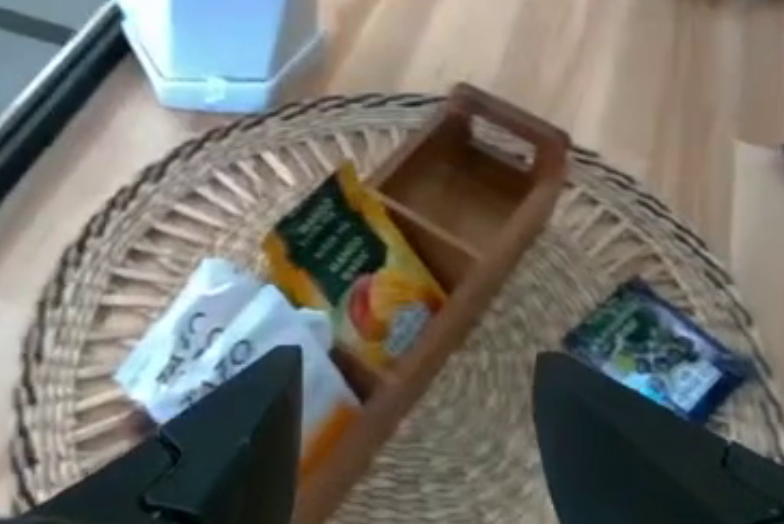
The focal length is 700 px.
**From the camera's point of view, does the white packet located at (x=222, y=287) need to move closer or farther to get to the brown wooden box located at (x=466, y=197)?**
Farther.

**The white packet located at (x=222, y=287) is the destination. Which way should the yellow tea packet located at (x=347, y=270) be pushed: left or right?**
Left.

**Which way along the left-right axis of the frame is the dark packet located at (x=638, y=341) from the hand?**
Right.

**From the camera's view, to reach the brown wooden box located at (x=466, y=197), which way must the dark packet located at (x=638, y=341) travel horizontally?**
Left.

